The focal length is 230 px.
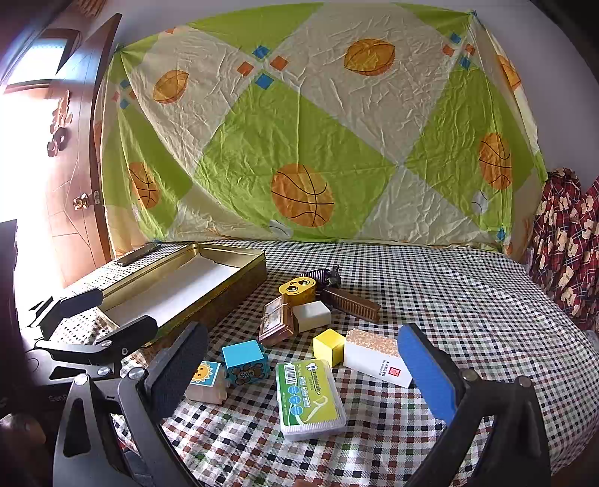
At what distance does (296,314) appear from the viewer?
289 mm

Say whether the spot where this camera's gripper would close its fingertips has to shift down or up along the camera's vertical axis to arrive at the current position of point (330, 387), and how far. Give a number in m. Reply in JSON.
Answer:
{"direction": "down", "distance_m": 0.075}

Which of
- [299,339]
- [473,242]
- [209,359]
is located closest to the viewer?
[209,359]

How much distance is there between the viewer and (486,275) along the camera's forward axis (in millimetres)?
393

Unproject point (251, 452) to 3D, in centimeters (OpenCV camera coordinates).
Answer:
(-4.2, 15.7, 13.4)

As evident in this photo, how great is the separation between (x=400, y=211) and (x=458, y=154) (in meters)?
0.23

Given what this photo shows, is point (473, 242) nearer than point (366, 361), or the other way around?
point (366, 361)

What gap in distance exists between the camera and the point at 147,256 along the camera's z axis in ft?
1.85

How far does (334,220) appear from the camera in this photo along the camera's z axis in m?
0.56

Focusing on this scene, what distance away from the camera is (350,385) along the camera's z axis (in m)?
0.20

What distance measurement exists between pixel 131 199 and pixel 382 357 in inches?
32.87

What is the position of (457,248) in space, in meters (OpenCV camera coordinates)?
(0.413, -0.024, 0.512)

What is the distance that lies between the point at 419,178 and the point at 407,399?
488 millimetres

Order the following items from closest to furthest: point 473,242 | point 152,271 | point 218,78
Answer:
point 152,271
point 218,78
point 473,242

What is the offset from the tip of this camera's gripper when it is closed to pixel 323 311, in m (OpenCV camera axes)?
(0.026, 0.033, 0.163)

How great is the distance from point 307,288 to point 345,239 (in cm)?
28.4

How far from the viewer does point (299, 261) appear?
0.50 metres

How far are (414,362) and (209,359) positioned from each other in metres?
0.23

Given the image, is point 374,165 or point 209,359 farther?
point 374,165

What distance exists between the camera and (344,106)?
45.0cm

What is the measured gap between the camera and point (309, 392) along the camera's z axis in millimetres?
172

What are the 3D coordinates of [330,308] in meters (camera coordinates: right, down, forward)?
(0.041, 0.074, 0.333)

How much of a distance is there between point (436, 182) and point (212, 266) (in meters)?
0.56

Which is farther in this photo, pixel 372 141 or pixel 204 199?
pixel 204 199

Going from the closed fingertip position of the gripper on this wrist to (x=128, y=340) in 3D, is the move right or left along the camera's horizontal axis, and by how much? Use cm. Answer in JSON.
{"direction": "left", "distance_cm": 11.1}

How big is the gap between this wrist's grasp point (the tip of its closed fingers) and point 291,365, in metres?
0.10

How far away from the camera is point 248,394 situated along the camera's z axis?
0.635 ft
